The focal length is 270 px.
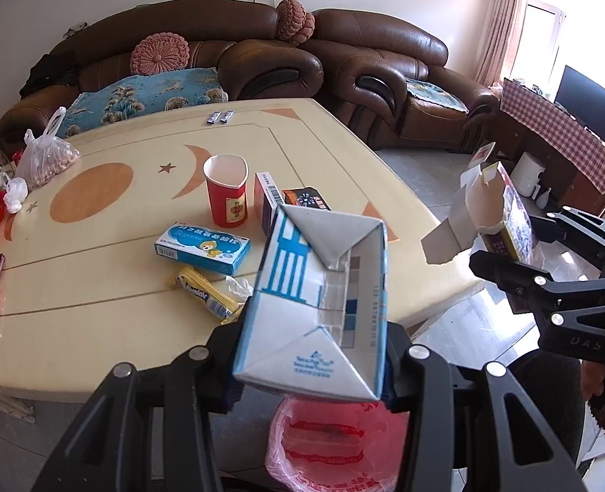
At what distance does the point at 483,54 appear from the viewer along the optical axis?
1.861 metres

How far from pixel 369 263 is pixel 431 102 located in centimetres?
173.7

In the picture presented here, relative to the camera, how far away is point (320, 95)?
1353 mm

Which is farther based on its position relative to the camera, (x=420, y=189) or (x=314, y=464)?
(x=420, y=189)

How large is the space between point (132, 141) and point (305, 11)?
5.291ft

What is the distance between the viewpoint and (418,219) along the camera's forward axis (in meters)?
0.441

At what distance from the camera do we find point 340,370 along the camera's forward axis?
0.065 m

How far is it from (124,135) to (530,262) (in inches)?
32.90

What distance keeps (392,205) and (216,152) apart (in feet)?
1.222

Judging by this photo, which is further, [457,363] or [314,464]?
[457,363]

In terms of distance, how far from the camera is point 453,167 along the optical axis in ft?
5.401

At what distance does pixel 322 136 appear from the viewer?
24.32 inches

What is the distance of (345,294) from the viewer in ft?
0.265

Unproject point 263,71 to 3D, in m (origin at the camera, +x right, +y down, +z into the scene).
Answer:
(-0.184, -0.790, 1.023)

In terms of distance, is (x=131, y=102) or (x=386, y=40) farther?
(x=386, y=40)

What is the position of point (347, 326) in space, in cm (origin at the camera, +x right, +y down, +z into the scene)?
(1.3, 2.3, 7.5)

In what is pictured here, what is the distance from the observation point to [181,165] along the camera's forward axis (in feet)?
1.572
